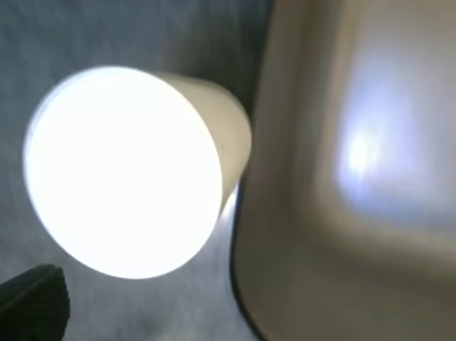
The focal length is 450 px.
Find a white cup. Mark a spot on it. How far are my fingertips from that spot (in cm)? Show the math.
Where the fingertips would meet: at (289, 281), depth ≈ 9.9 cm
White cup: at (139, 138), depth ≈ 15.8 cm
Ahead = object depth - fingertip depth = 15.8 - 9.9 = 5.9 cm
Right of the fingertips ≈ -5.2 cm
Down from the fingertips ≈ -3.2 cm
Total distance = √(ahead² + right² + down²) = √(5.9² + (-5.2)² + (-3.2)²) = 8.5 cm
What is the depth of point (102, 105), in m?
0.158
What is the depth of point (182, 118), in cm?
15.6
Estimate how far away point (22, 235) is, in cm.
27.2
